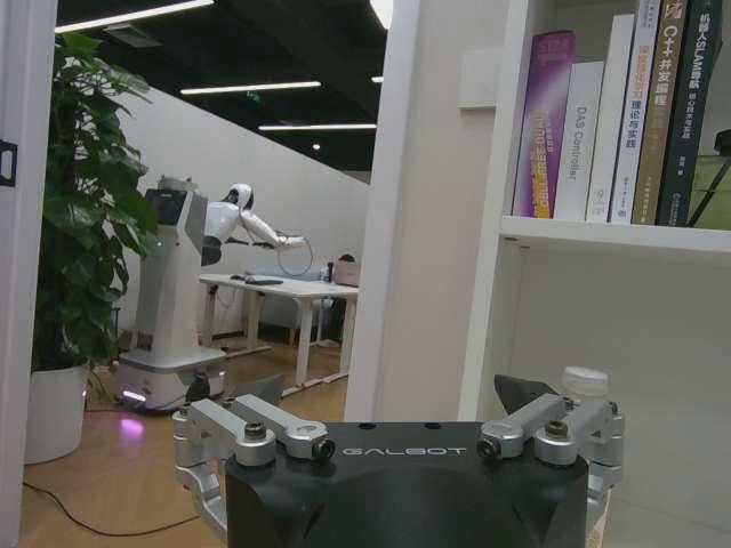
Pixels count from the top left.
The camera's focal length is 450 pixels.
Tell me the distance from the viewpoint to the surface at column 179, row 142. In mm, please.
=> 3704 mm.
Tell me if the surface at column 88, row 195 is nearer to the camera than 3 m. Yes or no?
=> Yes
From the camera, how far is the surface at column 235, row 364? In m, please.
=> Close to 3.610 m.
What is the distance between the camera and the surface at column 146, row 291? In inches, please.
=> Depth: 97.0 in.
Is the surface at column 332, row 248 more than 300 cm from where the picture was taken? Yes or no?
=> Yes
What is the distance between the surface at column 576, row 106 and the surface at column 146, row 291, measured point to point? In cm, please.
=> They're about 246.0 cm apart.
